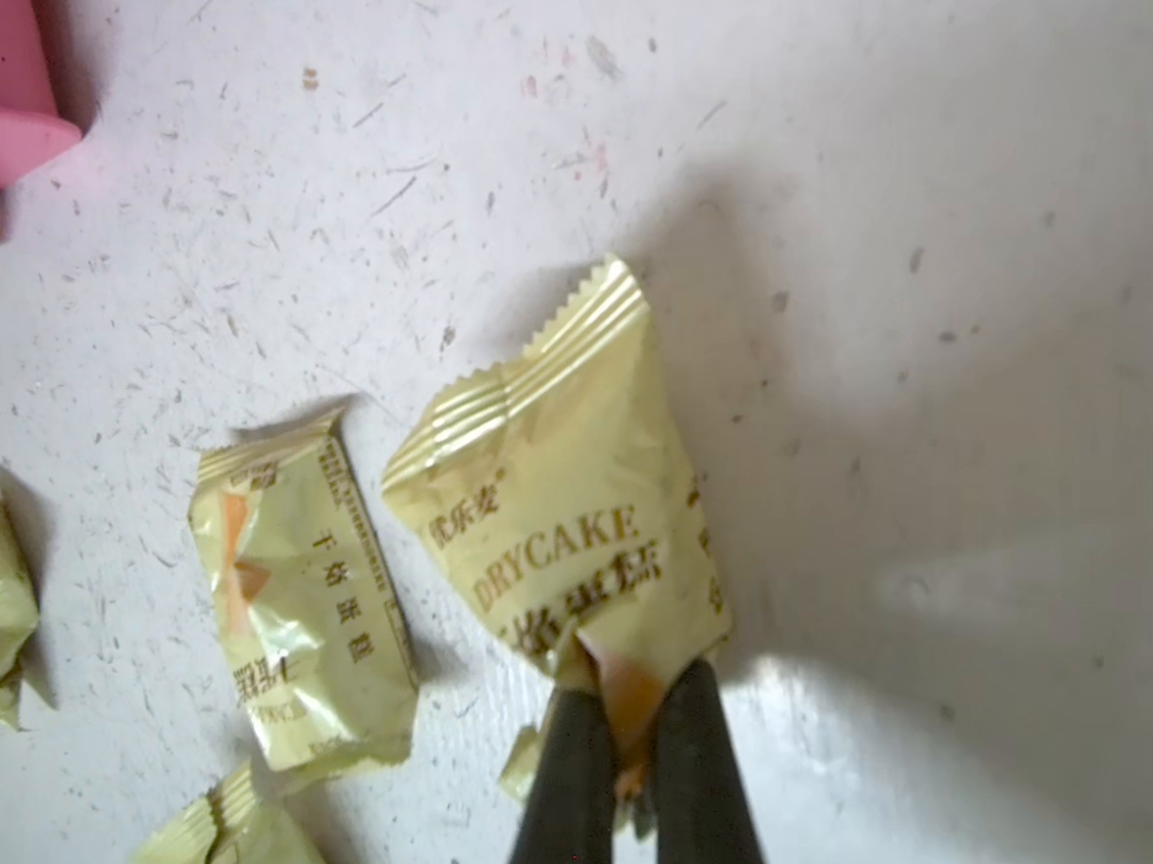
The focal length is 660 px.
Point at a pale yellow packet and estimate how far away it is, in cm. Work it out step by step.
Location: (312, 632)
Endpoints: (219, 630), (388, 580)
Apparent span = √((388 − 219)² + (630 − 580)²) = 176 px
Actual span ≈ 4.0 cm
Depth = focal length × actual span ÷ apparent span = 660 × 4.0 ÷ 176 = 15.0 cm
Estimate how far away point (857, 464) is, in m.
0.101
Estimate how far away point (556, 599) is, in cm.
8.6
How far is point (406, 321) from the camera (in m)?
0.141
